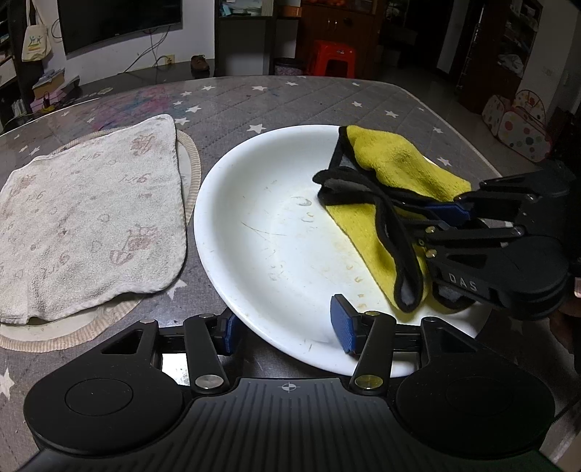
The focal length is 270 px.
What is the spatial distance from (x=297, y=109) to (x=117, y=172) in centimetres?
25.3

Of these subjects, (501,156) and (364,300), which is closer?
(364,300)

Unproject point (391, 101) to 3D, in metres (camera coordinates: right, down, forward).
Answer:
(0.193, -0.258, 0.437)

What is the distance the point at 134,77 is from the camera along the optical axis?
58.03 inches

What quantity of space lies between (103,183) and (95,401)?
261 millimetres

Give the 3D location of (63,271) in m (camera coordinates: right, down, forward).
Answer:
(-0.185, 0.027, 0.165)

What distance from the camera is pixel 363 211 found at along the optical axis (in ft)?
0.672

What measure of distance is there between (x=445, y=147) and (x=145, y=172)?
0.401 meters

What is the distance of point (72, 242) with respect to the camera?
0.604ft

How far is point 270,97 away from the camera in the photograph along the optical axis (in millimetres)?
379

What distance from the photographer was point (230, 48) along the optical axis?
5.278 ft

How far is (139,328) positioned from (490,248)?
159 millimetres

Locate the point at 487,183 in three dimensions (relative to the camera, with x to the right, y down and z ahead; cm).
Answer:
(15.3, -4.2, 16.5)

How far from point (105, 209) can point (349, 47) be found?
207.6 centimetres

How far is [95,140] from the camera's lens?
285 mm

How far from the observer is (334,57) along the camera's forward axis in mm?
1618

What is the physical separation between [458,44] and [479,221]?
494.3 centimetres

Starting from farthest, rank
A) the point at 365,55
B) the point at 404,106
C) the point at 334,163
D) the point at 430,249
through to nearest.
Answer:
the point at 365,55
the point at 404,106
the point at 334,163
the point at 430,249

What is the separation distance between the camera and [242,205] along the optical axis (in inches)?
7.86

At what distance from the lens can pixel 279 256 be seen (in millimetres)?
189

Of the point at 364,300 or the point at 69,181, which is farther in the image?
the point at 69,181

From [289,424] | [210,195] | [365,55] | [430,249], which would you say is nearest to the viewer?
[289,424]

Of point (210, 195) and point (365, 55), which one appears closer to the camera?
point (210, 195)
